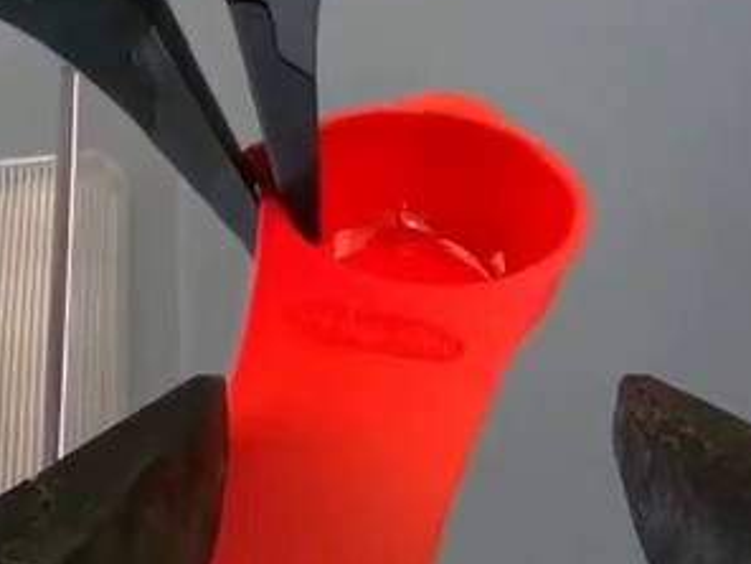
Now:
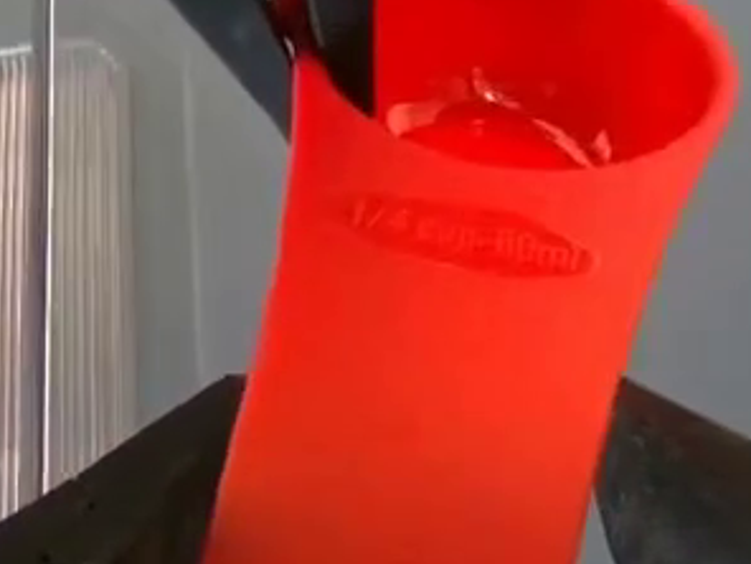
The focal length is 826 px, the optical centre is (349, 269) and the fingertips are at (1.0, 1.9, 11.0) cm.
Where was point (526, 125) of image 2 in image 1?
[438, 246]
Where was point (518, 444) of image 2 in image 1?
[409, 490]
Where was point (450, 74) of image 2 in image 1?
[383, 207]
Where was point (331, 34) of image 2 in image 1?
[286, 186]
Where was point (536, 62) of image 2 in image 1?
[446, 198]
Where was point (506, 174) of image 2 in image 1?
[409, 288]
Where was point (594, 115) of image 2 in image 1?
[489, 238]
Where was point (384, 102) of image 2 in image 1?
[328, 231]
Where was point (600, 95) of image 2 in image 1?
[492, 223]
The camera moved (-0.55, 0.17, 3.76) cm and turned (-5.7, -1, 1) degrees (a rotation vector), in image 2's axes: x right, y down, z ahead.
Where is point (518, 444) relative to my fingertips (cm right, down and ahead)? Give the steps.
Match in image 1: (409, 490)
Lens distortion: small
Corrected for the turn = (409, 490) rotated by (5.7, 1, -1) degrees = (425, 403)
Parallax in x = 425 - 518 = -93 px
Pixels from centre = 425 - 349 = 76 px
Depth = (focal length × move right - pixels from centre × move ahead) / parallax = (826 × (-0.55) - 76 × 3.76) / (-93) = (-454.3 - 285.76) / (-93) = -740.06 / (-93) = 8.0 cm
Right of the camera = (x - centre x) × depth / focal length = (518 - 349) × 8.0 / 826 = 1.6 cm
Down from the camera = (y - centre y) × depth / focal length = (444 - 269) × 8.0 / 826 = 1.7 cm
Offset = (right, down, depth) - fingertips = (1.6, 1.7, 8.0) - (1.0, 1.9, 11.0) = (0.6, -0.2, -3.0) cm
Between the fingers? maybe
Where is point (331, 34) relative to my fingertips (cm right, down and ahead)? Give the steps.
Match in image 1: (286, 186)
Lens distortion: small
Corrected for the turn = (286, 186) rotated by (5.7, 1, -1) degrees = (297, 103)
Parallax in y = 103 - 34 = 69 px
Pixels from centre = 103 - 269 = -166 px
Depth = (focal length × move down - pixels from centre × move ahead) / parallax = (826 × 0.17 - (-166) × 3.76) / 69 = (140.42 - (-624.16)) / 69 = 764.58 / 69 = 11.1 cm
Right of the camera = (x - centre x) × depth / focal length = (331 - 349) × 11.1 / 826 = -0.2 cm
Down from the camera = (y - centre y) × depth / focal length = (34 - 269) × 11.1 / 826 = -3.2 cm
Offset = (right, down, depth) - fingertips = (-0.2, -3.2, 11.1) - (1.0, 1.9, 11.0) = (-1.2, -5.1, 0.1) cm
Between the fingers? no
